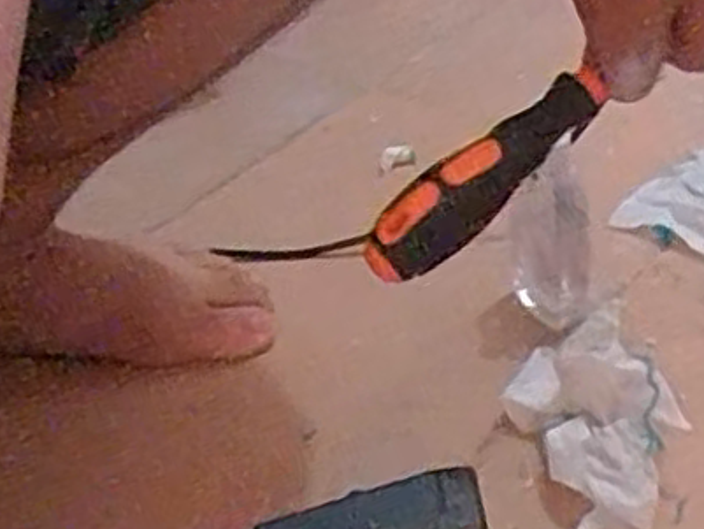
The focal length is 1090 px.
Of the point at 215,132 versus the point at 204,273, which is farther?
the point at 215,132

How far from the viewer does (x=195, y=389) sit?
0.602 m

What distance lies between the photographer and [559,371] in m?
0.544

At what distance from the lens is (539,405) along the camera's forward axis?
0.548 m

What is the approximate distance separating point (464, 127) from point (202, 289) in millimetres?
283

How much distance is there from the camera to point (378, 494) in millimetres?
330

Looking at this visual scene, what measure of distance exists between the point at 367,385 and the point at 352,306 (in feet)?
0.199

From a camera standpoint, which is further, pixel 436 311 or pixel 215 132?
pixel 215 132

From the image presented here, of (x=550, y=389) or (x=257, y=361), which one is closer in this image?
(x=550, y=389)

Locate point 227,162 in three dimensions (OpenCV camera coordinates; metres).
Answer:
(-0.089, -0.073, 0.793)

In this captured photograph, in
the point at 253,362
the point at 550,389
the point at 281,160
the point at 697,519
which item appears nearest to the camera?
the point at 697,519

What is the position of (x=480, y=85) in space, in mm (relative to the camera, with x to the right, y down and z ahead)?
(105, -148, 886)

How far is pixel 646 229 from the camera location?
681mm

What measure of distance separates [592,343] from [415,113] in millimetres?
360

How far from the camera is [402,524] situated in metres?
0.326

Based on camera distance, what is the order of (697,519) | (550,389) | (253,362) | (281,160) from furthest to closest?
(281,160), (253,362), (550,389), (697,519)

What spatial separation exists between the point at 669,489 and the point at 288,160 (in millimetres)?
392

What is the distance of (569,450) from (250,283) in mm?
235

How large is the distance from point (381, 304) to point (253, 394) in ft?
0.315

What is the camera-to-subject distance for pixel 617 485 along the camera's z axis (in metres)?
0.494

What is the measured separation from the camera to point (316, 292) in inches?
25.98

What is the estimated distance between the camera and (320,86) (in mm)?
867

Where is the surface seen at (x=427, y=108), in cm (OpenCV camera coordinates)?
(6.0, -12.4, 85.7)
